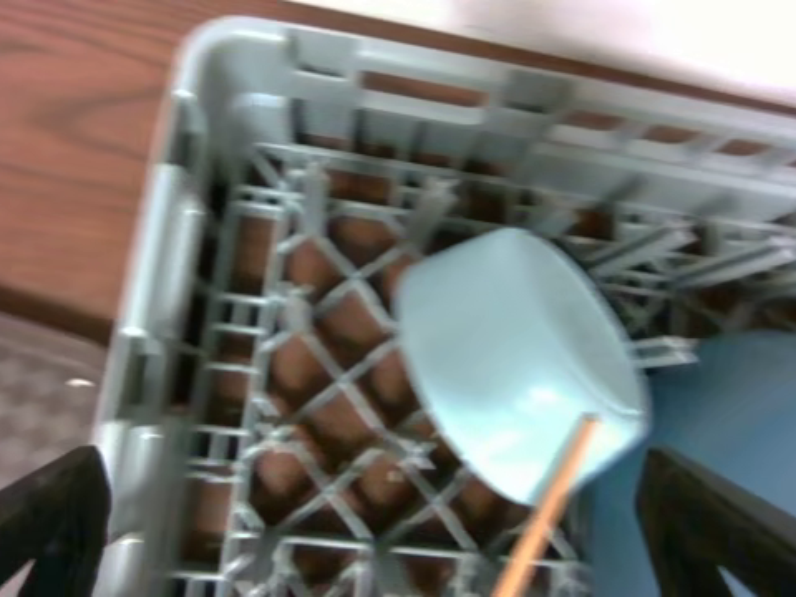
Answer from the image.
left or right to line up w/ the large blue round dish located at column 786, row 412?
Right.
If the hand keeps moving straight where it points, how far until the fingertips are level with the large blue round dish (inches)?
4.0 inches.
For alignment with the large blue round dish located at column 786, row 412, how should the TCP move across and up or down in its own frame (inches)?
Right by 6.4 inches; down by 2.3 inches.
